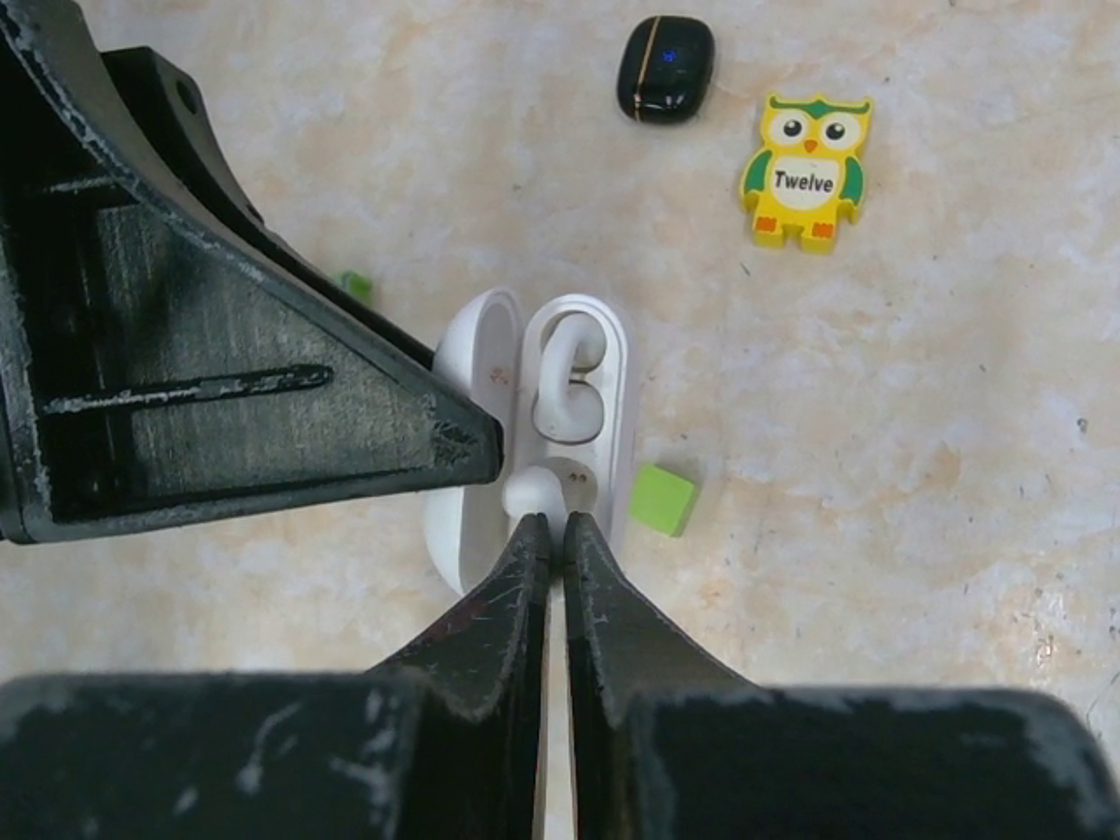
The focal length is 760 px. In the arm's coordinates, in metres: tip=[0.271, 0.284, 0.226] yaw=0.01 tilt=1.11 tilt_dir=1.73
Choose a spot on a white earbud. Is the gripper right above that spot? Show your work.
White earbud: pixel (567, 401)
Where the gripper would land: (701, 568)
Error right in the picture ≈ 0.000 m
Error up in the picture ≈ 0.026 m
Picture right, in the arm's axes = (cos(yaw), sin(yaw)) = (cos(0.01), sin(0.01)) = (1.000, 0.010)
Picture up, in the arm's axes = (-sin(yaw), cos(yaw)) = (-0.010, 1.000)
Move = error right × picture right + error up × picture up = 0.000 × (1.000, 0.010) + 0.026 × (-0.010, 1.000) = (0.000, 0.026) m
Goal = tip + move = (0.271, 0.284) + (0.000, 0.026) = (0.271, 0.310) m
Length of the move = √(0.000² + 0.026²) = 0.026 m
Lined up (within 0.02 m)? 0.026 ≥ 0.02, so no
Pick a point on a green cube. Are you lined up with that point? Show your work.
Green cube: pixel (665, 490)
Where the gripper would land: (701, 568)
Error right in the picture ≈ -0.011 m
Error up in the picture ≈ 0.032 m
Picture right, in the arm's axes = (cos(yaw), sin(yaw)) = (cos(0.01), sin(0.01)) = (1.000, 0.010)
Picture up, in the arm's axes = (-sin(yaw), cos(yaw)) = (-0.010, 1.000)
Move = error right × picture right + error up × picture up = -0.011 × (1.000, 0.010) + 0.032 × (-0.010, 1.000) = (-0.011, 0.032) m
Goal = tip + move = (0.271, 0.284) + (-0.011, 0.032) = (0.260, 0.316) m
Length of the move = √((-0.011)² + 0.032²) = 0.034 m
Lined up (within 0.02 m)? 0.034 ≥ 0.02, so no
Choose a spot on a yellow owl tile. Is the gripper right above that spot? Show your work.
Yellow owl tile: pixel (805, 175)
Where the gripper would land: (701, 568)
Error right in the picture ≈ 0.057 m
Error up in the picture ≈ 0.172 m
Picture right, in the arm's axes = (cos(yaw), sin(yaw)) = (cos(0.01), sin(0.01)) = (1.000, 0.010)
Picture up, in the arm's axes = (-sin(yaw), cos(yaw)) = (-0.010, 1.000)
Move = error right × picture right + error up × picture up = 0.057 × (1.000, 0.010) + 0.172 × (-0.010, 1.000) = (0.055, 0.173) m
Goal = tip + move = (0.271, 0.284) + (0.055, 0.173) = (0.326, 0.457) m
Length of the move = √(0.055² + 0.173²) = 0.182 m
Lined up (within 0.02 m)? 0.182 ≥ 0.02, so no
